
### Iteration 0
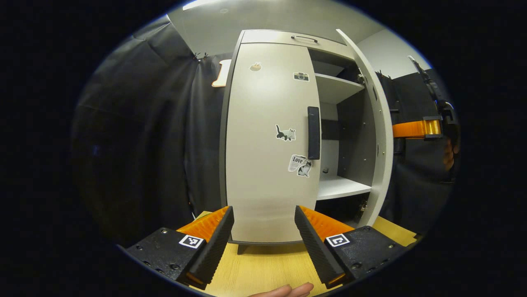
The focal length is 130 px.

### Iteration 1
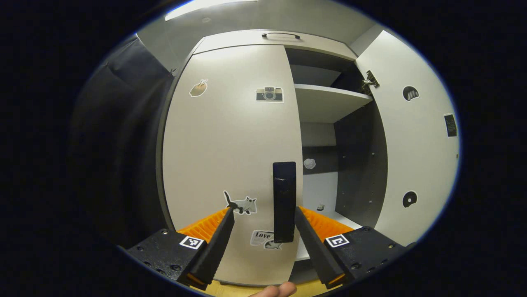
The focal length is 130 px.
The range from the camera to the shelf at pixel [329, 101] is 0.298 meters.
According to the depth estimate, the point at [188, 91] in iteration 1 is 0.202 meters from the camera.
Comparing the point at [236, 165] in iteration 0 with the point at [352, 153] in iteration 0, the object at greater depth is the point at [352, 153] in iteration 0.
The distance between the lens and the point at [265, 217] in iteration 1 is 0.183 meters.
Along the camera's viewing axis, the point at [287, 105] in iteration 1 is 0.202 meters out.
